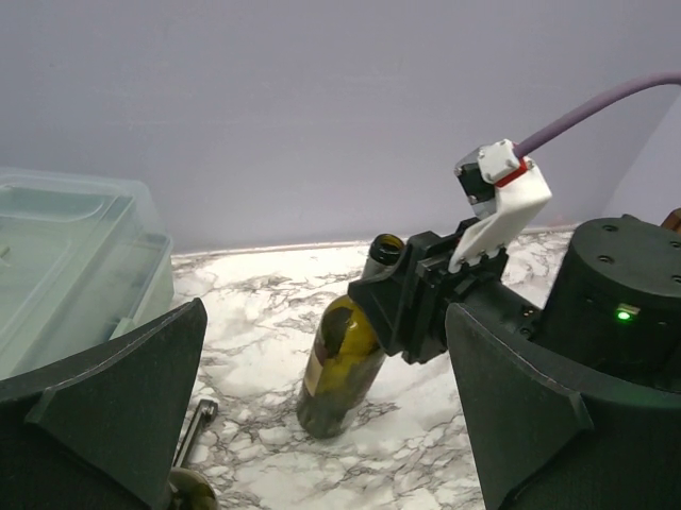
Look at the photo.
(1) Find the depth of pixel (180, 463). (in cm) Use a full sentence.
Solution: In camera coordinates, pixel (180, 463) has a depth of 46 cm.
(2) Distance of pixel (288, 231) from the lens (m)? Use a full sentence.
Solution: The z-distance from the camera to pixel (288, 231) is 0.76 m.
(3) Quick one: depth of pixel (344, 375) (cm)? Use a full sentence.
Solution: Relative to the camera, pixel (344, 375) sits at a depth of 42 cm.
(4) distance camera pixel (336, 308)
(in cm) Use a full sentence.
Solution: The estimated depth of pixel (336, 308) from the camera is 39 cm.
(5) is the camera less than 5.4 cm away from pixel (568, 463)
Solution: No.
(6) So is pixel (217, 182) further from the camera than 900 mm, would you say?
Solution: No.
